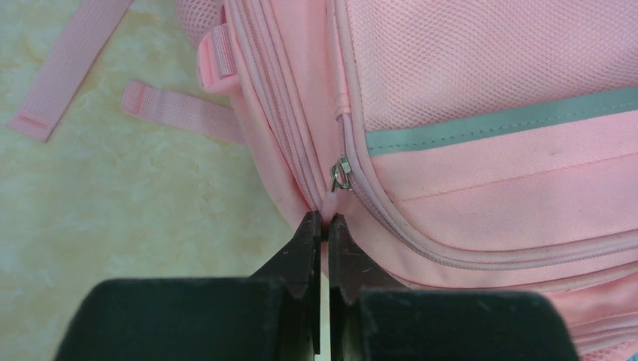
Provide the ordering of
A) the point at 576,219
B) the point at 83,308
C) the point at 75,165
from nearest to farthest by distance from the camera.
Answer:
the point at 83,308, the point at 576,219, the point at 75,165

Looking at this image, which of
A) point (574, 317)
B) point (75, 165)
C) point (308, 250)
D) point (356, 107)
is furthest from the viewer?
point (75, 165)

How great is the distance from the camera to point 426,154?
138mm

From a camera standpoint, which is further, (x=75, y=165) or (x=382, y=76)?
(x=75, y=165)

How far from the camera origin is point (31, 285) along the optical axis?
22.7 centimetres

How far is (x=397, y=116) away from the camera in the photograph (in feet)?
0.44

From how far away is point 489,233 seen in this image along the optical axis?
0.15 m

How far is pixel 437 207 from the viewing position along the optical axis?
0.15 m

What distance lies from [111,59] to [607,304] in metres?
0.38

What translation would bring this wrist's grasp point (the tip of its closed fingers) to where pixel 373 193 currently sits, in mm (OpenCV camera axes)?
(20, -14, -14)

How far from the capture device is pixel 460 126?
5.40 inches

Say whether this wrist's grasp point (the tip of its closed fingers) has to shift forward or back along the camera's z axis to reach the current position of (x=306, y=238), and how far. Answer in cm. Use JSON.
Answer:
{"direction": "back", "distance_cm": 4.0}

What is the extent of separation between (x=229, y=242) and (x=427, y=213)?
157 millimetres

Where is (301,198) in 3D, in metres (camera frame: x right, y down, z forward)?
(-0.010, 0.008, 0.141)

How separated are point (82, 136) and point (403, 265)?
0.799ft

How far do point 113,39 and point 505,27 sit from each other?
0.871ft

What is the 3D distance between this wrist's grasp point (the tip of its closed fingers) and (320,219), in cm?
1.7

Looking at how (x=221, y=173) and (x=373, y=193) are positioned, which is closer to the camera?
(x=373, y=193)

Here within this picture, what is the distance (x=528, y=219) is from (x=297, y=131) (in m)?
0.11

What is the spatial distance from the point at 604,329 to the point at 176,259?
28.5 centimetres

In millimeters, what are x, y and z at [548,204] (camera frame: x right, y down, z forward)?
(101, 11, 145)

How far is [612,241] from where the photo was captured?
15.1cm

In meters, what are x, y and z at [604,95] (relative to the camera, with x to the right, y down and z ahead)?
(0.120, -0.036, 0.137)

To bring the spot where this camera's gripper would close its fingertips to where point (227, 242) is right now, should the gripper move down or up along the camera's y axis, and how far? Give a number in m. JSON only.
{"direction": "down", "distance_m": 0.027}

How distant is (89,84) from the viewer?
0.791 ft

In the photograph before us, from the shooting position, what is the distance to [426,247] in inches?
5.78

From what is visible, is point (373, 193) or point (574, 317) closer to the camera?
point (373, 193)
